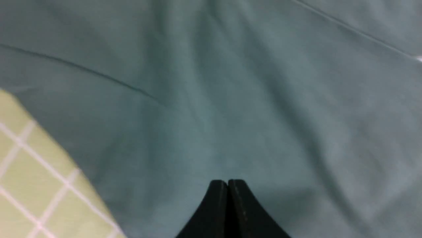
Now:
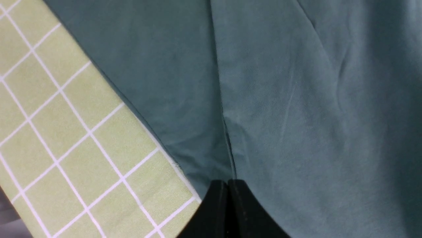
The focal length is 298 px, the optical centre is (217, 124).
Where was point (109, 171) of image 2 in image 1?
[52, 182]
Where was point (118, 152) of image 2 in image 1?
[58, 160]
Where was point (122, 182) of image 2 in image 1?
[69, 191]
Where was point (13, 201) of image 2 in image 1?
out of view
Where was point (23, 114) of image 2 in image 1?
out of view
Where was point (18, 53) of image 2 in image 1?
out of view
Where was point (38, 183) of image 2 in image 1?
out of view
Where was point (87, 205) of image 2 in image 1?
[38, 223]
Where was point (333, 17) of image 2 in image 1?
out of view
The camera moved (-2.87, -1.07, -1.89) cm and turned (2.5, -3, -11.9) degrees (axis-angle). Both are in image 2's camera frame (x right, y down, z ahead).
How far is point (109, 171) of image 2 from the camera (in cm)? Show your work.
In image 1: (52, 182)
Lens distortion: small
Corrected for the turn = (52, 182) rotated by (-2.5, 3, 11.9) degrees = (61, 161)
Parallax in x = 61 - 109 = -48 px
Pixels from centre = 61 - 217 = -156 px
Depth = (focal length × move right - pixels from centre × move ahead) / parallax = (298 × (-2.87) - (-156) × (-1.89)) / (-48) = (-855.26 - 294.84) / (-48) = -1150.1 / (-48) = 24.0 cm
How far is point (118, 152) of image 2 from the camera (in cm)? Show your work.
In image 1: (58, 160)
Lens distortion: small
Corrected for the turn = (58, 160) rotated by (-2.5, 3, 11.9) degrees = (72, 141)
Parallax in x = 72 - 118 = -46 px
Pixels from centre = 72 - 217 = -145 px
Depth = (focal length × move right - pixels from centre × move ahead) / parallax = (298 × (-2.87) - (-145) × (-1.89)) / (-46) = (-855.26 - 274.05) / (-46) = -1129.31 / (-46) = 24.6 cm
